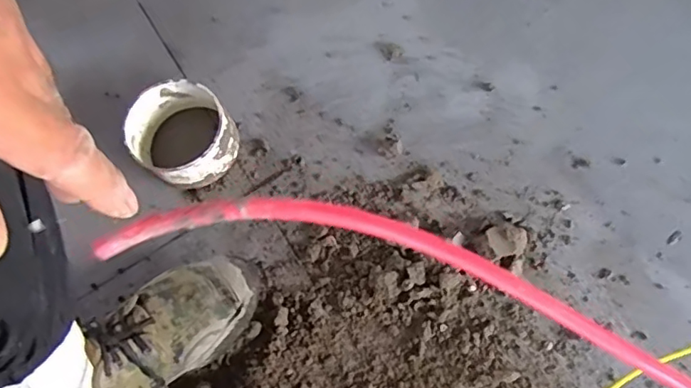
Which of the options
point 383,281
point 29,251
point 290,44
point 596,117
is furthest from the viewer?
point 290,44

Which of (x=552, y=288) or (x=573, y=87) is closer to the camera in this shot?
(x=552, y=288)

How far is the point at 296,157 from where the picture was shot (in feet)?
2.162

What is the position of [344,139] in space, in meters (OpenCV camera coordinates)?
(-0.002, -0.065, 0.657)

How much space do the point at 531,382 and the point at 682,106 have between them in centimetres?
37.4

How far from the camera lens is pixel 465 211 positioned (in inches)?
24.52

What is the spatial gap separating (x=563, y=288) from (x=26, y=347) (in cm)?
50.1

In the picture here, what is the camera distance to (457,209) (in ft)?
2.047

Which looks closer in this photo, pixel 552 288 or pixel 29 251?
pixel 29 251

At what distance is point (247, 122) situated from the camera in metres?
0.682

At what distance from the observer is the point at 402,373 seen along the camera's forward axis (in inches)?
22.65

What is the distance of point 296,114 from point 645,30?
17.65 inches

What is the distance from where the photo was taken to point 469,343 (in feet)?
1.891

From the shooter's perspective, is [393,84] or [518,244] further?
[393,84]

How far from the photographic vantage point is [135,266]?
2.120 ft

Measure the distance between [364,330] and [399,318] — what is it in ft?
0.132

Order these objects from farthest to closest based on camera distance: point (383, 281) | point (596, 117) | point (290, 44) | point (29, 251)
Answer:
point (290, 44), point (596, 117), point (383, 281), point (29, 251)

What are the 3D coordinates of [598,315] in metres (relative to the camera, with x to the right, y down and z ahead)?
(0.270, 0.130, 0.577)

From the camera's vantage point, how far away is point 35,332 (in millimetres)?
418

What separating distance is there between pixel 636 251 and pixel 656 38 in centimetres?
27.6

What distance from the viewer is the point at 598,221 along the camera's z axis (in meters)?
0.606

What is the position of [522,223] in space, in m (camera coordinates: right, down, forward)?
(0.200, 0.033, 0.611)

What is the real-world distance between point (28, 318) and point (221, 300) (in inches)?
7.24
